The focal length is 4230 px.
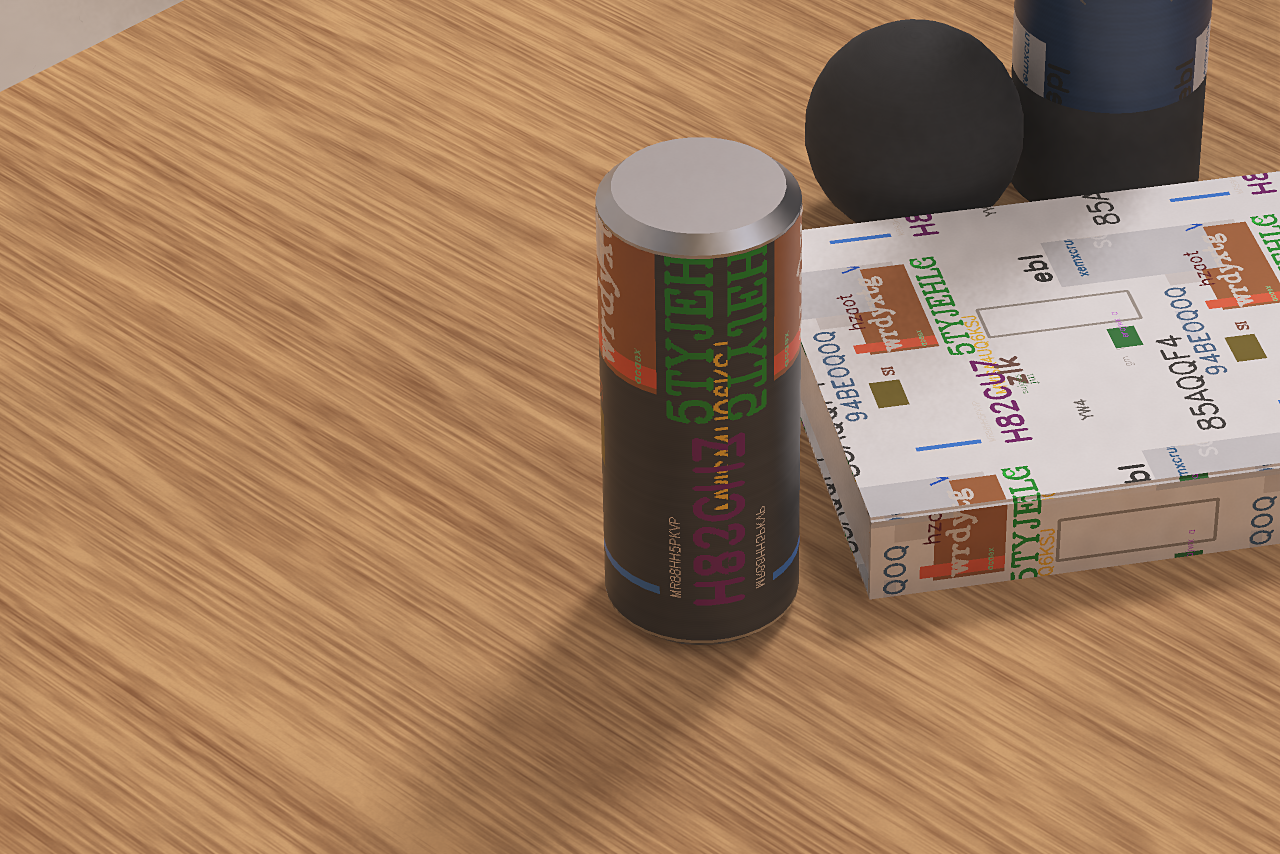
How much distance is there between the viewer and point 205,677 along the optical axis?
113.7cm

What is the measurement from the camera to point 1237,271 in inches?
48.62

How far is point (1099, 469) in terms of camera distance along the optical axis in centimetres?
115.9

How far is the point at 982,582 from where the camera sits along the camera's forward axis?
1.16 meters

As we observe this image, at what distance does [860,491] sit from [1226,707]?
0.12 metres

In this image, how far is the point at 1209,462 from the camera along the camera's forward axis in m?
1.16

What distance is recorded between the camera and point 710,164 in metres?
1.09

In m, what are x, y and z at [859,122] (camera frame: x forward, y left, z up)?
(1.261, -0.065, 0.091)

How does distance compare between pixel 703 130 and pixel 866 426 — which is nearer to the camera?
pixel 866 426

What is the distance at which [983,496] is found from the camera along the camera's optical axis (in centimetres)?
115.0

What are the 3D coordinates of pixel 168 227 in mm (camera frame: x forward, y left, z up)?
(1312, 146, 62)

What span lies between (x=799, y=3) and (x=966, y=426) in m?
0.28

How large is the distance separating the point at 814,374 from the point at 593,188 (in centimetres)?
15.6

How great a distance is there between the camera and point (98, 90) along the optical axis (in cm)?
137.7

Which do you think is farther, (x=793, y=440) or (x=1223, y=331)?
(x=1223, y=331)

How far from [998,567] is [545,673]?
0.424 ft

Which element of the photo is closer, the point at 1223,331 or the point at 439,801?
the point at 439,801
